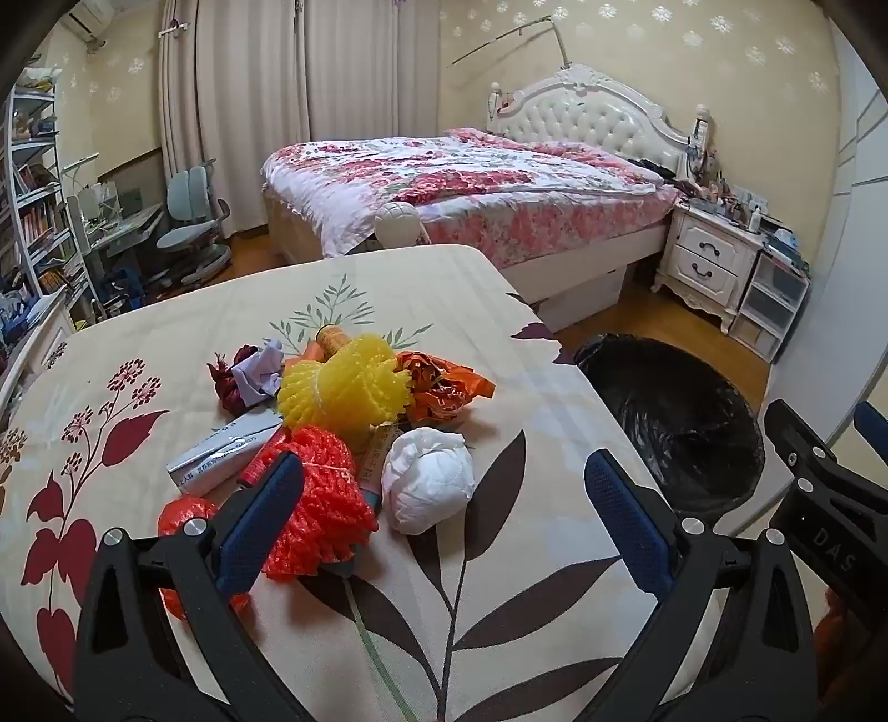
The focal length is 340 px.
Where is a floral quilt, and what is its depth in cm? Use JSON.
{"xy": [516, 201], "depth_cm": 81.2}
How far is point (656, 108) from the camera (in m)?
1.395
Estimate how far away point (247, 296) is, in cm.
35.7
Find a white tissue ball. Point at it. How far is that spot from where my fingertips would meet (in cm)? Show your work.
Where the fingertips would meet: at (444, 448), depth ≈ 13.1 cm
White tissue ball: at (427, 472), depth ≈ 15.6 cm
Forward = object depth − fingertip depth = 15.6 − 13.1 = 2.5 cm
Right of the fingertips ≈ -0.8 cm
Down from the fingertips ≈ 1.9 cm
Total distance = √(forward² + right² + down²) = √(2.5² + (-0.8)² + 1.9²) = 3.2 cm
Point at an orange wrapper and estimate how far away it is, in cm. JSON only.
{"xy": [445, 387], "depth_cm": 19.4}
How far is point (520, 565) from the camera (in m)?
0.150
